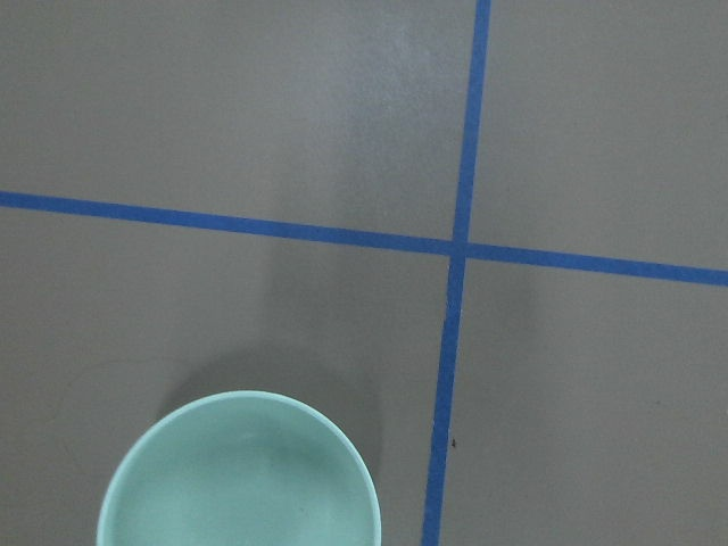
Camera-to-spot at 487,243 range? Answer: 34.2 centimeters.
What's the depth of the spot at 314,510 in this frame? Answer: 31.0 centimeters.
What distance separates the spot at 601,229 from the camera? Answer: 34.4 centimeters.
The spot at 473,394 is how far from the camera? Answer: 32.7 centimeters.
Give me the depth of the spot at 59,390. Answer: 32.9 centimeters.
please estimate depth for the spot at 679,176 Answer: 34.9 centimeters.
How far does the spot at 142,319 lie from the point of view of this shot? Answer: 33.6 centimeters.
So how far is the spot at 487,243 from the spot at 142,319? Answer: 22.8 centimeters.
